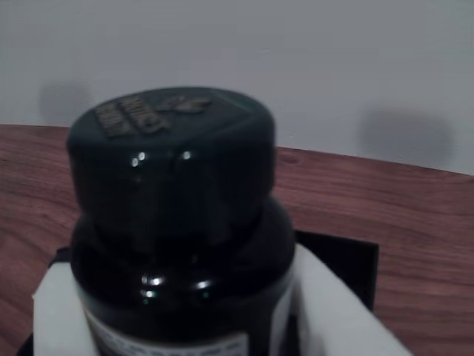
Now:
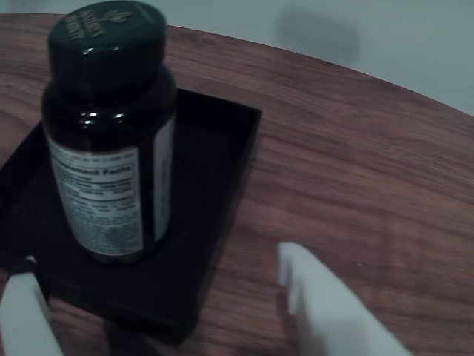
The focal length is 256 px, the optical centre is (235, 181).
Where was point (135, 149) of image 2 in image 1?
moved
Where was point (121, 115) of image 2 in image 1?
moved
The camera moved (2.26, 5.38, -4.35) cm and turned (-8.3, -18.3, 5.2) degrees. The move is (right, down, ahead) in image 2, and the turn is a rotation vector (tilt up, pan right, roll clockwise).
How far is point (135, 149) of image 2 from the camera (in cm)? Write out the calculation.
Same point in image 1: it moved, so can't triangulate
Depth ≈ 13.0 cm
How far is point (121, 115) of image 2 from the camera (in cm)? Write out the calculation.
Same point in image 1: it moved, so can't triangulate
Depth ≈ 12.0 cm
